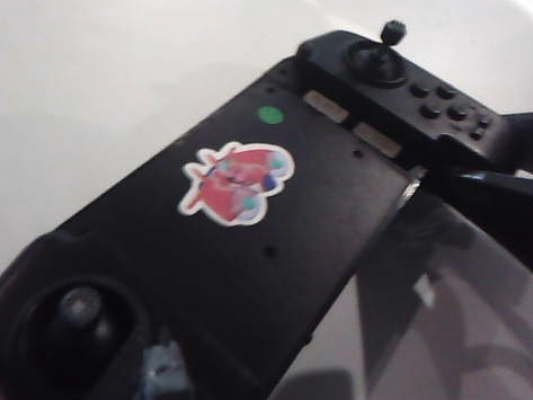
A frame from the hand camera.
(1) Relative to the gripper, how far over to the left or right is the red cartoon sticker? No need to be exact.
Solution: Roughly 2 cm right.
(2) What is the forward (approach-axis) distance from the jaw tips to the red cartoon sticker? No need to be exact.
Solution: Something like 9 cm.
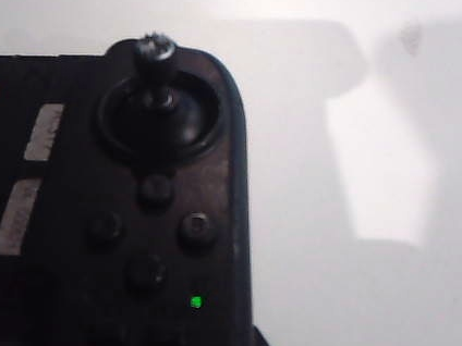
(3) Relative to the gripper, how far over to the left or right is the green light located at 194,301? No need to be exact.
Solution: Roughly 1 cm right.
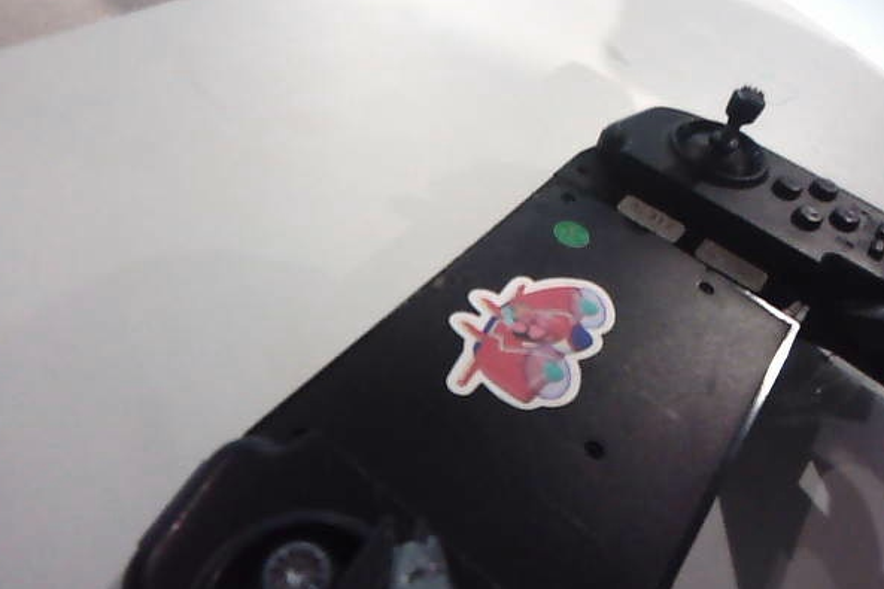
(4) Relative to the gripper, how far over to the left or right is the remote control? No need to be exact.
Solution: Roughly 4 cm right.
